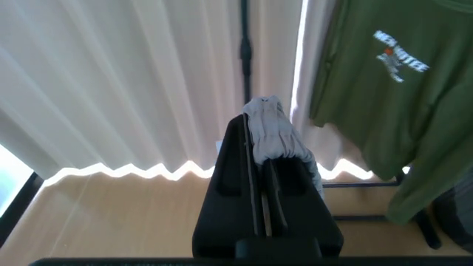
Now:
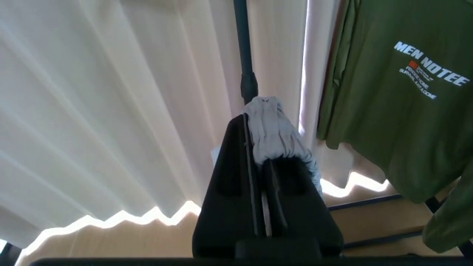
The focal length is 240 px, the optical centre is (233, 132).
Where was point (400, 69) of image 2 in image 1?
[378, 56]
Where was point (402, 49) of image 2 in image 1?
[380, 37]
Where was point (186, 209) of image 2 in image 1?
[187, 168]
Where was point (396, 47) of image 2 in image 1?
[375, 35]
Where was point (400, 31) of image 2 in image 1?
[380, 20]
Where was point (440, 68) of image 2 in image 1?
[408, 55]
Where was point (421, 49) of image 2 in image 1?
[396, 38]
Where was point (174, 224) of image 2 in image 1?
[175, 179]
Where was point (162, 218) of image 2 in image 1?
[165, 173]
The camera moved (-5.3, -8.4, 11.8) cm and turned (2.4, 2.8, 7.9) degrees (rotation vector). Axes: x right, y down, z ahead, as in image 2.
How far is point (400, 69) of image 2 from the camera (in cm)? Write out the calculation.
Match in image 1: (378, 56)
Lens distortion: small
Corrected for the turn = (378, 56) rotated by (-2.4, -2.8, -7.9) degrees = (350, 51)
Disparity in x = 350 - 400 = -50 px
Pixels from centre = 350 - 233 = 117 px
Depth = (focal length × move right - pixels from centre × move ahead) / disparity = (240 × (-5.3) - 117 × 11.8) / (-50) = (-1272 - 1380.6) / (-50) = -2652.6 / (-50) = 53.1 cm
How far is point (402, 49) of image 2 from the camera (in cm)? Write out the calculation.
Match in image 1: (380, 37)
Lens distortion: small
Corrected for the turn = (380, 37) rotated by (-2.4, -2.8, -7.9) degrees = (349, 33)
Disparity in x = 349 - 402 = -53 px
Pixels from centre = 349 - 233 = 116 px
Depth = (focal length × move right - pixels from centre × move ahead) / disparity = (240 × (-5.3) - 116 × 11.8) / (-53) = (-1272 - 1368.8) / (-53) = -2640.8 / (-53) = 49.8 cm
